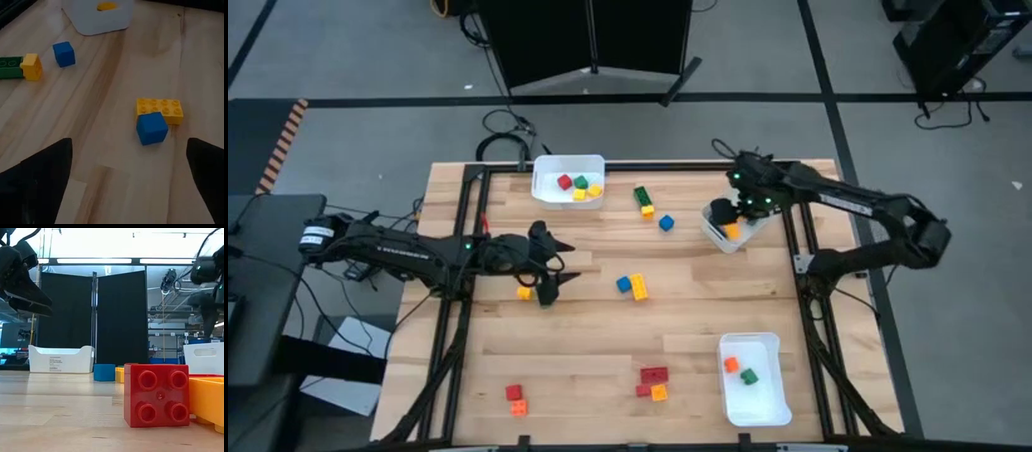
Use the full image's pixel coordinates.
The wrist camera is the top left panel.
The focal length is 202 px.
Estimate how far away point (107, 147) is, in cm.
26.2
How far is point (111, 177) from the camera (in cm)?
23.6
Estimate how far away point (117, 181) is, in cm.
23.3
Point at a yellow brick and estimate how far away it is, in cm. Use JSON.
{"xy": [161, 109], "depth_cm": 28.2}
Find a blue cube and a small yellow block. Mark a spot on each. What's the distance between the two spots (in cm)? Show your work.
Blue cube: pixel (152, 128), depth ~ 24.7 cm
Small yellow block: pixel (30, 66), depth ~ 31.3 cm
Gap across the image ~ 19.9 cm
Depth gap = 31.3 - 24.7 = 6.6 cm
Total distance = sqrt(gap across the image**2 + depth gap**2) = sqrt(19.9**2 + 6.6**2) = 21.0 cm
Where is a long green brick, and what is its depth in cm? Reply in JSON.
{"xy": [2, 67], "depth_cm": 32.3}
